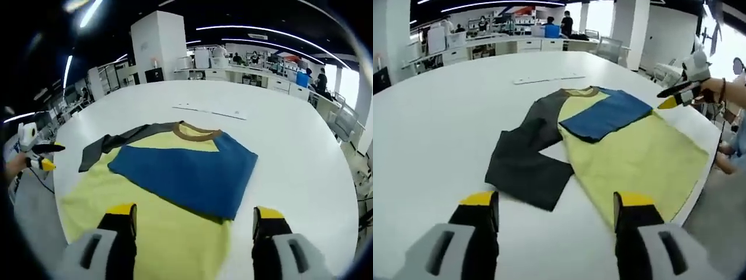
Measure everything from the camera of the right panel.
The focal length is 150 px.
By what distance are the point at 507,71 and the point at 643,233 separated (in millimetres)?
695

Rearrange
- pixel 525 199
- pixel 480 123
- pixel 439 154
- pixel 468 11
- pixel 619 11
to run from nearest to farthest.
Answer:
pixel 525 199, pixel 439 154, pixel 480 123, pixel 619 11, pixel 468 11

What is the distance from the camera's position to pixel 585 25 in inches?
184.37

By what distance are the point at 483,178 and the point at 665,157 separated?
0.351 meters

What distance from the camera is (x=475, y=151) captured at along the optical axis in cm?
25.3

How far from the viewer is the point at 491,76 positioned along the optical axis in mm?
548

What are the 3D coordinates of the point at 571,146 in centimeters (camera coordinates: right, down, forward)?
(2.2, 1.2, 27.7)

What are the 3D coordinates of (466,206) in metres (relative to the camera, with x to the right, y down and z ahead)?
(-0.061, 0.046, 0.081)

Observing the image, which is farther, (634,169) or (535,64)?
(535,64)

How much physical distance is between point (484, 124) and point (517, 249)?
0.267m

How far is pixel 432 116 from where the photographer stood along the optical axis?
32.1 cm

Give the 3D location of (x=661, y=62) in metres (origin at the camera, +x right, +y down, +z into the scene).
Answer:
(3.188, -2.311, 3.464)

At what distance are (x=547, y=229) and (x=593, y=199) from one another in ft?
0.250

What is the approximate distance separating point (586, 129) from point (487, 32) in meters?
5.737

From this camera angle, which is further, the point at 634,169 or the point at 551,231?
the point at 634,169

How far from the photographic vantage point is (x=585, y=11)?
4.429 meters

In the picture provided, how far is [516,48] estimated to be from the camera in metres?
2.017

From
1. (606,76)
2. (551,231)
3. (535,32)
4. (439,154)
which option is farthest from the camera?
(535,32)

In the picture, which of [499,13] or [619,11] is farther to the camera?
[499,13]

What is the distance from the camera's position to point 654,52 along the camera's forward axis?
355.4cm

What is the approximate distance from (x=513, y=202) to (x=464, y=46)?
235.2 centimetres

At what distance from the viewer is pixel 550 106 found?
37.9cm

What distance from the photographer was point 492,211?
0.086m
